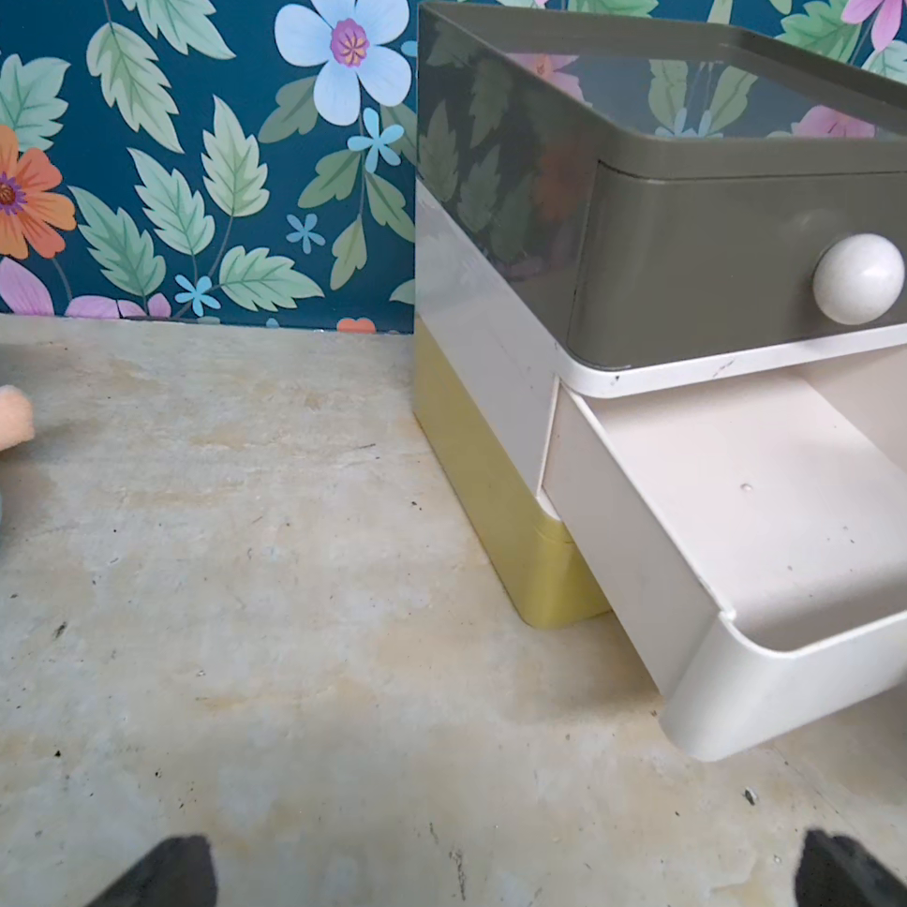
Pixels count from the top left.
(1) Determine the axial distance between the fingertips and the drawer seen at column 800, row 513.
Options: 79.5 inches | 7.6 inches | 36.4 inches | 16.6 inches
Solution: 7.6 inches
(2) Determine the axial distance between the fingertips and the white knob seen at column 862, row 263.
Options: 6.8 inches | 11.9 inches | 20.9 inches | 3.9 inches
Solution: 6.8 inches
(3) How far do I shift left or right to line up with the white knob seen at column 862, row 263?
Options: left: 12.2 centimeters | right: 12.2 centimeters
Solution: right: 12.2 centimeters
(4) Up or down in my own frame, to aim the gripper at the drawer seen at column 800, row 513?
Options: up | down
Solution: down
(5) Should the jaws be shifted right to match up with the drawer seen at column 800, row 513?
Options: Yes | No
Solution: Yes
